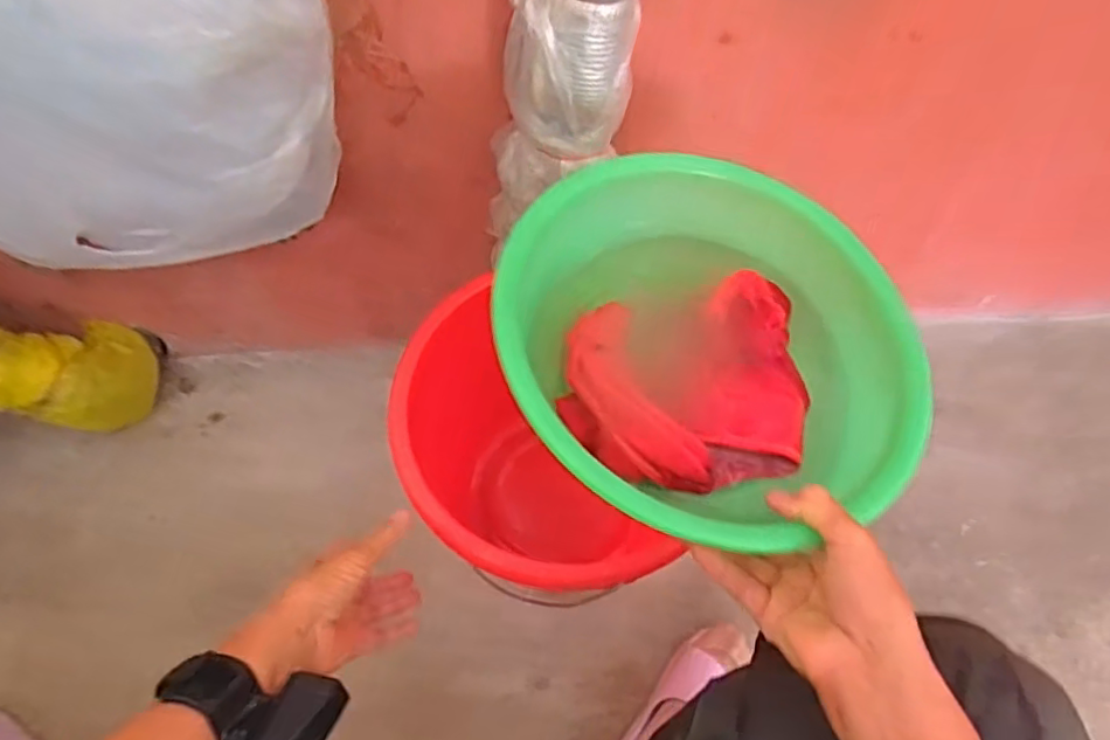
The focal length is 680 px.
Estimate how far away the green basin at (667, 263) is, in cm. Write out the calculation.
Edge pixels: (497, 358), (929, 361)
Actual size: about 29.1 cm
Size in the image = sqrt((929 - 497)^2 + (361 - 358)^2) = 432 px
Depth = focal length * actual size / size in the image = 680 * 29.1 / 432 = 45.8 cm
